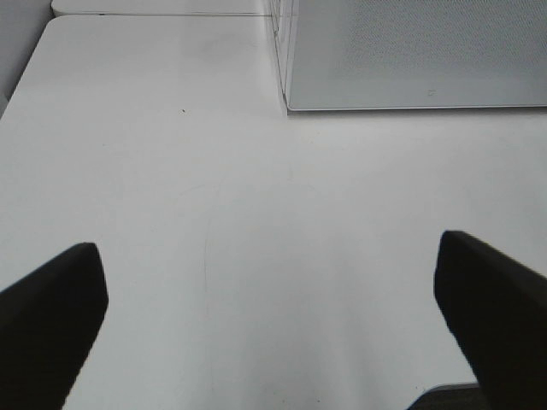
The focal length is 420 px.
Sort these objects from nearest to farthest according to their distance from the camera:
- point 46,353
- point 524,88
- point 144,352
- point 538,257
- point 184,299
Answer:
point 46,353, point 144,352, point 184,299, point 538,257, point 524,88

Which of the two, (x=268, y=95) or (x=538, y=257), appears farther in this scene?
(x=268, y=95)

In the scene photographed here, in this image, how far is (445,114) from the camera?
557mm

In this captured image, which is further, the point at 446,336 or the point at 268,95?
the point at 268,95

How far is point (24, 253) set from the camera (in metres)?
0.400

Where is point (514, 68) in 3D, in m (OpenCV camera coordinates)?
(0.289, -0.140, 0.506)

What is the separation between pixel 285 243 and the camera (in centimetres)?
42.0

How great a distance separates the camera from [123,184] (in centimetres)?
45.9

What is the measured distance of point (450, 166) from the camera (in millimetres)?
498

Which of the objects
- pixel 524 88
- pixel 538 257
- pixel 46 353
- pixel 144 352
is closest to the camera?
pixel 46 353

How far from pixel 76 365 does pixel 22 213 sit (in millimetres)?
381

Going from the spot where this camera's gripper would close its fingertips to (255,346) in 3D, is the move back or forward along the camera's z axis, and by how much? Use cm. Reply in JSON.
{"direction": "forward", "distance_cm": 23.5}

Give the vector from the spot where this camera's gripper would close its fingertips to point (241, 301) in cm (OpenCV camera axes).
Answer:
(-2.7, 7.2, 25.9)

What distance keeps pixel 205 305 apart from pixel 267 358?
7.1 cm

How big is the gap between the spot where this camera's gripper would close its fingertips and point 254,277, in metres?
0.281

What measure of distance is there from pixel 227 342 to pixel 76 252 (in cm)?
27.3

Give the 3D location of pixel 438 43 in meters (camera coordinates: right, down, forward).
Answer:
(0.184, -0.159, 0.471)

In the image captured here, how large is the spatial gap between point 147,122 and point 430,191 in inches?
13.55

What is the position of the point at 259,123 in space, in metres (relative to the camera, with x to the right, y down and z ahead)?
(-0.016, -0.079, 0.530)

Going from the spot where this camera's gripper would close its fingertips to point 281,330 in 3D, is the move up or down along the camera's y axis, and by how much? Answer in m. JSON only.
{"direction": "down", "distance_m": 0.093}

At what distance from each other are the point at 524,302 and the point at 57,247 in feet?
1.349

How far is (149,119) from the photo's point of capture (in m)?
0.525

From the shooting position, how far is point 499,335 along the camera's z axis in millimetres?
95

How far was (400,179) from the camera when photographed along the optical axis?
0.481 m

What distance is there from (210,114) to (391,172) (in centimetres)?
23.3

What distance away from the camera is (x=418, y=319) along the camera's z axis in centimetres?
37.8

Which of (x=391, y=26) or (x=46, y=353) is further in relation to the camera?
(x=391, y=26)
